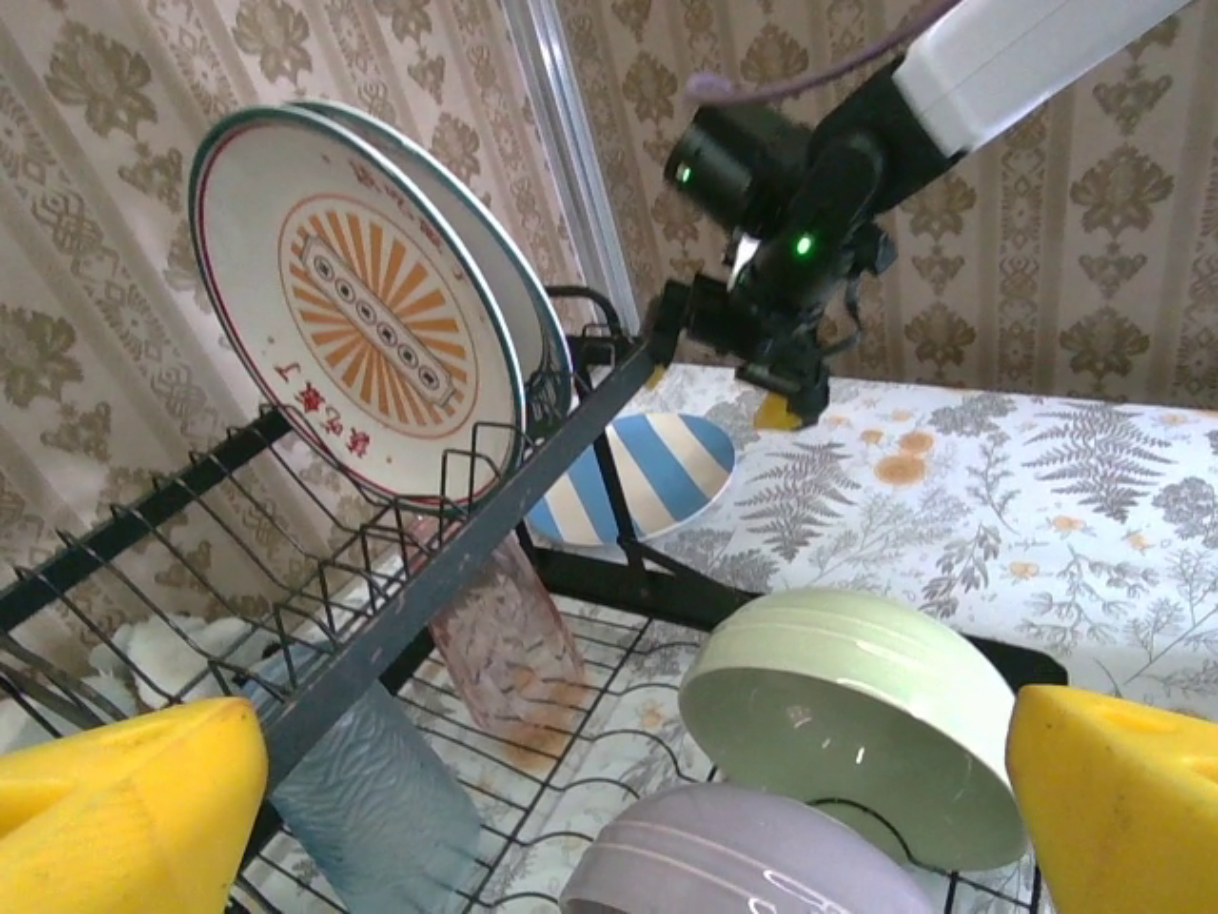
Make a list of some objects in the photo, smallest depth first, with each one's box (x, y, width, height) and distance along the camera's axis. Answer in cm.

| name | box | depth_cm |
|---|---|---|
| purple bowl | [560, 783, 373, 131] | 23.8 |
| white plate | [289, 99, 282, 339] | 34.3 |
| green bowl | [679, 588, 349, 282] | 34.9 |
| white plate | [190, 107, 333, 400] | 35.2 |
| blue glass | [270, 684, 210, 230] | 36.9 |
| black dish rack | [0, 286, 756, 624] | 42.5 |
| pink glass | [430, 537, 156, 217] | 47.0 |
| blue striped plate | [527, 413, 208, 133] | 69.8 |

